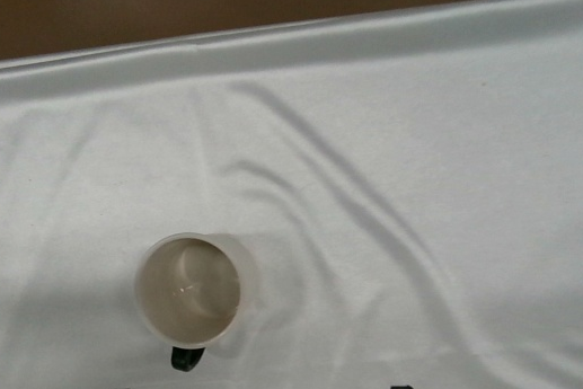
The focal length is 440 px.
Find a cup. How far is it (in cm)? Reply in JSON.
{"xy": [195, 284], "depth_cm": 44.0}
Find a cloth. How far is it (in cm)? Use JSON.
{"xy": [429, 176], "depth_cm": 41.6}
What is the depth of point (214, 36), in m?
0.429
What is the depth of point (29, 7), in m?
0.450
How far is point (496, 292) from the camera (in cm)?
41.4
